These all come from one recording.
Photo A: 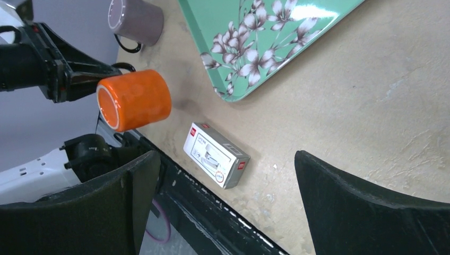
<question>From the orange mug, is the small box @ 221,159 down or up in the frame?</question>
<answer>Down.</answer>
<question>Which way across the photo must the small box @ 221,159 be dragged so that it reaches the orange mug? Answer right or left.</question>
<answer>Left.</answer>
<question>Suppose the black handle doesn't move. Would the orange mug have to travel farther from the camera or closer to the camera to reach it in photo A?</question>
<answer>Farther.</answer>
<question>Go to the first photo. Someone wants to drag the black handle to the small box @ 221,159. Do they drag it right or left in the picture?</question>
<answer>Right.</answer>
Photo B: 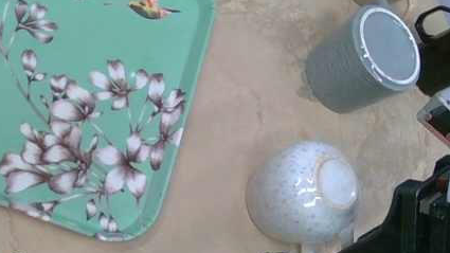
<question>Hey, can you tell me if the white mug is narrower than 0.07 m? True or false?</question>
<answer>False.</answer>
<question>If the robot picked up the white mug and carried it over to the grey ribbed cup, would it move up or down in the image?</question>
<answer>Up.</answer>
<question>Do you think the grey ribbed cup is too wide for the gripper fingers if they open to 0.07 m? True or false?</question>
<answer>True.</answer>
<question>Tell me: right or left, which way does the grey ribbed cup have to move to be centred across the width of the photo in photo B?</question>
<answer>Left.</answer>
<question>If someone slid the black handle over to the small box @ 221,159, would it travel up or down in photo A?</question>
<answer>Down.</answer>
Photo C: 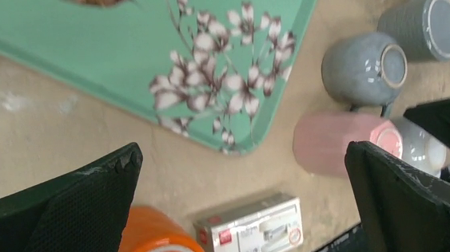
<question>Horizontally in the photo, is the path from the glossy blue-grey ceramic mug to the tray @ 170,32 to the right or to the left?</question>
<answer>Left.</answer>
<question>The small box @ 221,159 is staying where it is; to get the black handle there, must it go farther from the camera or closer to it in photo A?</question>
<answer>Closer.</answer>
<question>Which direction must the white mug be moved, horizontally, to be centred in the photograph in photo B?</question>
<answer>Left.</answer>
